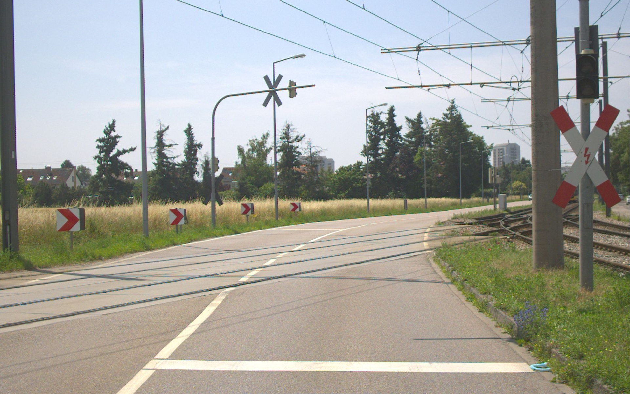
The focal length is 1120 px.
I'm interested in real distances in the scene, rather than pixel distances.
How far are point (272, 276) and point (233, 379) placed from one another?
10.1 m

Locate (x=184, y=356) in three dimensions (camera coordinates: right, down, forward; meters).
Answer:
(-1.15, 1.45, 10.08)

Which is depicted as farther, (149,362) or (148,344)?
(148,344)

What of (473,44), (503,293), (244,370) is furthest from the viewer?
(473,44)

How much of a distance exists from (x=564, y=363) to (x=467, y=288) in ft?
23.7

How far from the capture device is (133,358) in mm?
9851

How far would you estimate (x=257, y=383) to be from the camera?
8.83 meters

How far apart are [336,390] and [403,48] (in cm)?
3813

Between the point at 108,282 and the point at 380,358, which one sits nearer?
the point at 380,358

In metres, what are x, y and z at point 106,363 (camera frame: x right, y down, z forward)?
(-1.75, 1.44, 9.55)

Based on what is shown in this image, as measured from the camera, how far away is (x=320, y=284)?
56.2 feet

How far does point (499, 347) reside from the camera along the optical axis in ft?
35.0

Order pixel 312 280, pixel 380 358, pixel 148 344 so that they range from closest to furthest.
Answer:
pixel 380 358 < pixel 148 344 < pixel 312 280

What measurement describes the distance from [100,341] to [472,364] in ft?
11.9

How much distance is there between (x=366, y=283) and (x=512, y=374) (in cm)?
805

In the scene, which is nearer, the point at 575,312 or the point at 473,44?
the point at 575,312

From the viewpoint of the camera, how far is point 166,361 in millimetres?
9782

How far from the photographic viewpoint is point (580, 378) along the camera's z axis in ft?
27.8

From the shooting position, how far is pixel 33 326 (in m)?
12.0

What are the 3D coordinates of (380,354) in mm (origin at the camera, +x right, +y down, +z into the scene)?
(612, 1458, 10248)

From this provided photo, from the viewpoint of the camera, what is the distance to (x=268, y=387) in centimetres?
861

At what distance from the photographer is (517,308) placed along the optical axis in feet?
40.2

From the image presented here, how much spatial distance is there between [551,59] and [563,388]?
9.27 m
